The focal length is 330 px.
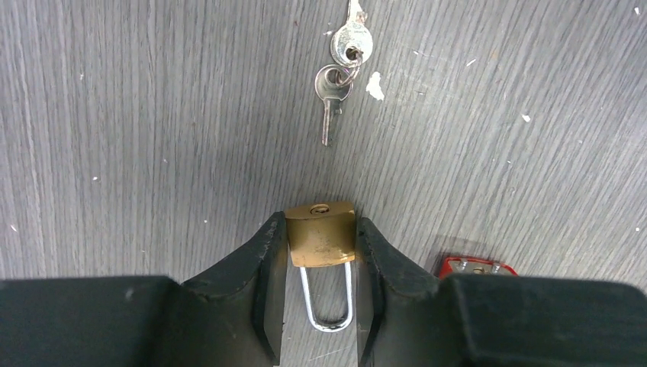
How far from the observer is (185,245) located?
15.9 centimetres

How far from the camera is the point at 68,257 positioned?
164 millimetres

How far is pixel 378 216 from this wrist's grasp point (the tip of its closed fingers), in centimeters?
2.8

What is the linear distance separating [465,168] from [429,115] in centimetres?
2.9

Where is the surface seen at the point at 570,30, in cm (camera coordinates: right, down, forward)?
(9.2, -5.7, 12.1)

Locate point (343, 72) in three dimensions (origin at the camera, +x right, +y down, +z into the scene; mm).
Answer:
(8, -43, 127)

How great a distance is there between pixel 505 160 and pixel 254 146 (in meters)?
0.11

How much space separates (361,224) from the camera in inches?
5.10

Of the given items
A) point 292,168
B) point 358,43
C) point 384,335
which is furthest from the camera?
point 292,168

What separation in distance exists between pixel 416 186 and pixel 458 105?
0.04 metres

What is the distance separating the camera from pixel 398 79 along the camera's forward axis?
0.13 metres

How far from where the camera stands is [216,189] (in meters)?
0.15

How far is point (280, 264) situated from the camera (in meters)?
0.13

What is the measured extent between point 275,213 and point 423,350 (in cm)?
9.9

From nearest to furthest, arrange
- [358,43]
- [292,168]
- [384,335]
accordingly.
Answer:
[384,335] < [358,43] < [292,168]

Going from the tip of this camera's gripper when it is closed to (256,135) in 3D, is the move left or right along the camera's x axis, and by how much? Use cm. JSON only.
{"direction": "left", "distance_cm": 2.6}

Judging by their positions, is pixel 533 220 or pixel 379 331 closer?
pixel 379 331

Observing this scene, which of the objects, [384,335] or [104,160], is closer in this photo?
[384,335]

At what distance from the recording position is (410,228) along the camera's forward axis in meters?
0.15

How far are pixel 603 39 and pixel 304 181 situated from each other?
0.13 meters

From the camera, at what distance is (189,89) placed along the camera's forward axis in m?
0.13

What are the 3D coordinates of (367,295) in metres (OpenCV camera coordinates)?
(0.014, 0.034, 0.103)

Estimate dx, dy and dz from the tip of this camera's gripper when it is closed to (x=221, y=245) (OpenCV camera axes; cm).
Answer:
(-4.6, 1.1, 0.9)

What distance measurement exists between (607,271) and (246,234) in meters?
0.17

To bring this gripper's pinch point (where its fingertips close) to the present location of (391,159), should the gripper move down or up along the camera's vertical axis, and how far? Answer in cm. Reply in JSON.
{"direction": "up", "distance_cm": 2.9}

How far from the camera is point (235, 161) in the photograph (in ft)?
0.47
